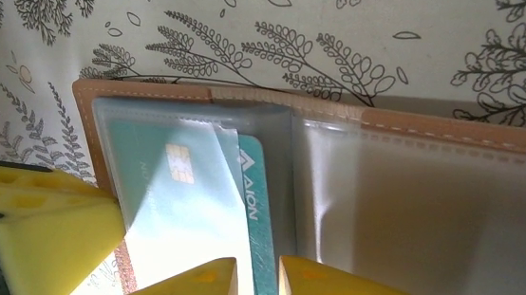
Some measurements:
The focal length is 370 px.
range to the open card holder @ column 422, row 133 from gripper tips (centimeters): 5
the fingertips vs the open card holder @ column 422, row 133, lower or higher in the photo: lower
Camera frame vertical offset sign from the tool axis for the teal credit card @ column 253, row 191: up
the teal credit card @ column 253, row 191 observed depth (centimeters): 9
